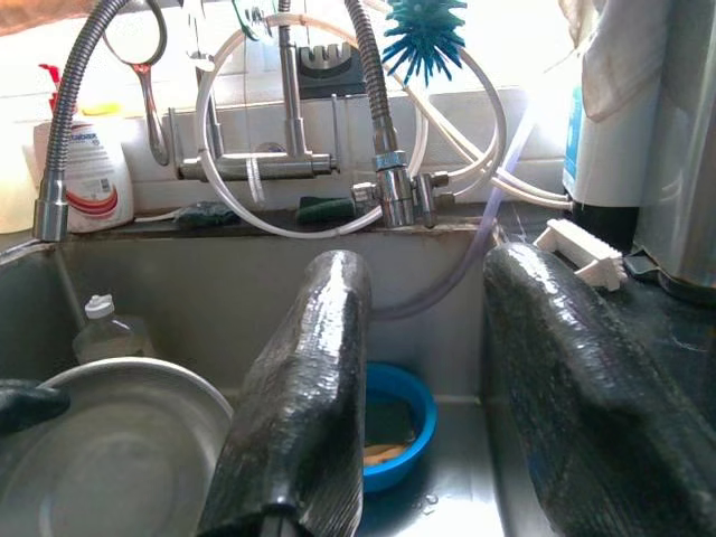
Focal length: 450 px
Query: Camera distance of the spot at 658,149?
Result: approximately 30.7 centimetres
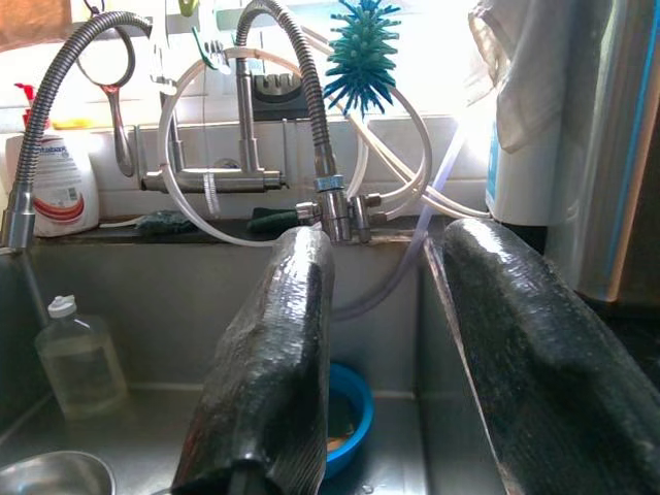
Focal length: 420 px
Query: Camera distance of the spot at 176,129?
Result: approximately 50.3 centimetres
